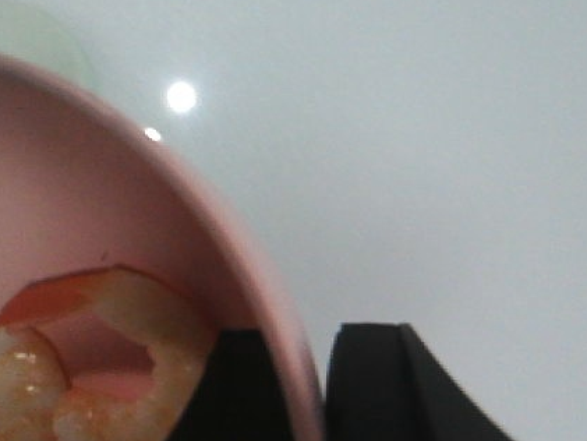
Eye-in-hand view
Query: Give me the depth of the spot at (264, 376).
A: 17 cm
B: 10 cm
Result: B
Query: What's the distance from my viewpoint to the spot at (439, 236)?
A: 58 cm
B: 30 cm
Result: B
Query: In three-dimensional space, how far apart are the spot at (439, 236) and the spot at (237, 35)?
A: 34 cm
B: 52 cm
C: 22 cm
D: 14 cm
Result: D
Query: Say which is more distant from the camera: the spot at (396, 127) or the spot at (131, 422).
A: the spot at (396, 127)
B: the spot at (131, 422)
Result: A
